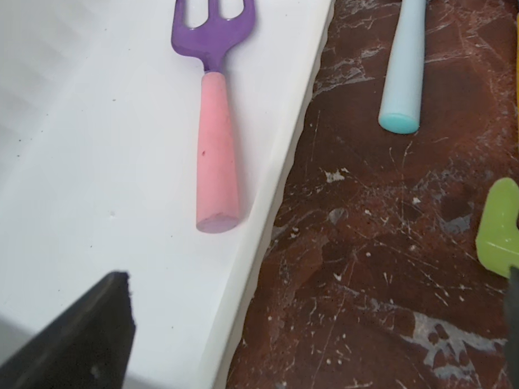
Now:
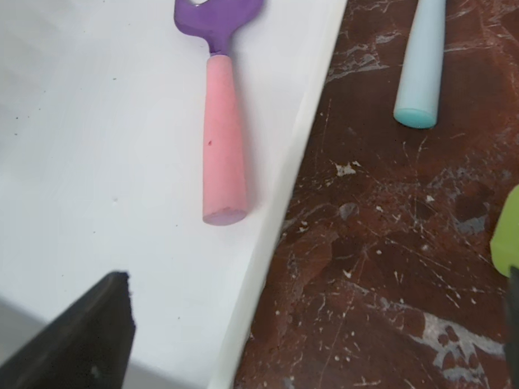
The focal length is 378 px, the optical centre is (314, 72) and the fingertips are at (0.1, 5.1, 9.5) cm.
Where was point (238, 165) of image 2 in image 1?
[231, 173]
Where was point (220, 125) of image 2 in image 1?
[214, 136]
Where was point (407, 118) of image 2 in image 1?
[392, 124]
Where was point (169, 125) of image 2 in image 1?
[165, 140]
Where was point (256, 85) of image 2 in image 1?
[247, 99]
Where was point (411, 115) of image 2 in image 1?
[394, 120]
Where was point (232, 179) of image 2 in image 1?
[224, 187]
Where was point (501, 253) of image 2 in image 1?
[486, 250]
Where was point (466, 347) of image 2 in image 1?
[456, 345]
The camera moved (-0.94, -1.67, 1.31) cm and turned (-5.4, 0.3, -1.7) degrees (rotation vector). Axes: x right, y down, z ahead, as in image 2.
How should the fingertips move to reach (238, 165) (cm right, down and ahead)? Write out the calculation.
Match in image 1: (231, 173)
Lens distortion: small
With the camera's turn undone = (231, 173) rotated by (5.4, -0.3, 1.7) degrees = (228, 133)
Parallax in y = 133 − 165 = -32 px
Pixels from centre = 133 − 72 = 61 px
Depth = (focal length × move down − pixels from centre × move ahead) / parallax = (378 × (-1.67) − 61 × 1.31) / (-32) = (-631.26 − 79.91) / (-32) = -711.17 / (-32) = 22.2 cm
Right of the camera ≈ -4.4 cm
Down from the camera ≈ 5.1 cm
Offset = (right, down, depth) − fingertips = (-4.4, 5.1, 22.2) − (0.1, 5.1, 9.5) = (-4.5, 0.0, 12.7) cm
Between the fingers? no
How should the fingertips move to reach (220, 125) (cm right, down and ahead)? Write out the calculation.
Match in image 1: (214, 136)
Lens distortion: small
With the camera's turn undone = (214, 136) rotated by (5.4, -0.3, 1.7) degrees = (212, 97)
Parallax in y = 97 − 125 = -28 px
Pixels from centre = 97 − 72 = 25 px
Depth = (focal length × move down − pixels from centre × move ahead) / parallax = (378 × (-1.67) − 25 × 1.31) / (-28) = (-631.26 − 32.75) / (-28) = -664.01 / (-28) = 23.7 cm
Right of the camera ≈ -5.8 cm
Down from the camera ≈ 3.1 cm
Offset = (right, down, depth) − fingertips = (-5.8, 3.1, 23.7) − (0.1, 5.1, 9.5) = (-5.9, -2.0, 14.2) cm
Between the fingers? no
